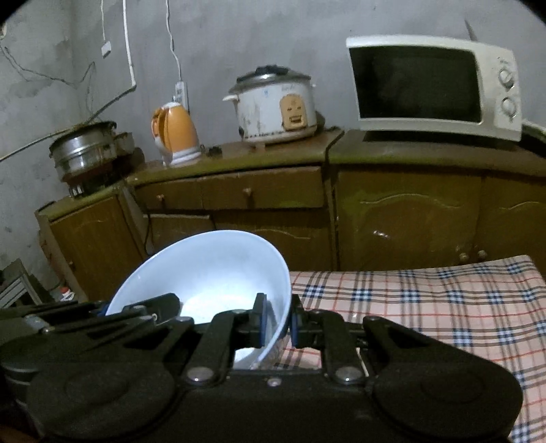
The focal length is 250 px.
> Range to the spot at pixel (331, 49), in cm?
79.5 centimetres.
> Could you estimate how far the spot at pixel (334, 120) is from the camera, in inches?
37.4 inches.
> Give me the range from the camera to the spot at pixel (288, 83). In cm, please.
66.6 centimetres.
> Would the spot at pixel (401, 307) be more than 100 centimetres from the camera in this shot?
No.
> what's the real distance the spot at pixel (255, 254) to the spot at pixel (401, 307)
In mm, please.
387 millimetres.
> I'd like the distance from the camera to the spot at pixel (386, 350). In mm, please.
63 millimetres.
